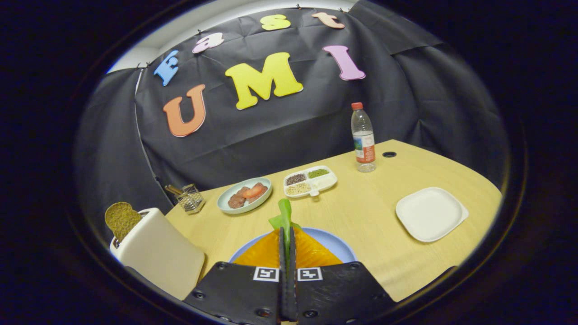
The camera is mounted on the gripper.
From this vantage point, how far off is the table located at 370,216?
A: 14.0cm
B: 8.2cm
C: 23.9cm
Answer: C: 23.9cm
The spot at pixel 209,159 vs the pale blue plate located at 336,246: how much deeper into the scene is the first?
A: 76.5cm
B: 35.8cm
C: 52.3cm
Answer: C: 52.3cm
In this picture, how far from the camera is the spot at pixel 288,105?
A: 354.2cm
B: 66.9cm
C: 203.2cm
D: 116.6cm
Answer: B: 66.9cm
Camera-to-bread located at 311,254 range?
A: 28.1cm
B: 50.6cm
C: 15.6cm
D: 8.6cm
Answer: D: 8.6cm
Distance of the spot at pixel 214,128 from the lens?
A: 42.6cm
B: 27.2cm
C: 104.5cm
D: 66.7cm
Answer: D: 66.7cm
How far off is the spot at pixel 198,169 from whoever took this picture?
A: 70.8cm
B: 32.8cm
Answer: A: 70.8cm
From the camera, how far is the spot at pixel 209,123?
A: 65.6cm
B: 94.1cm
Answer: A: 65.6cm
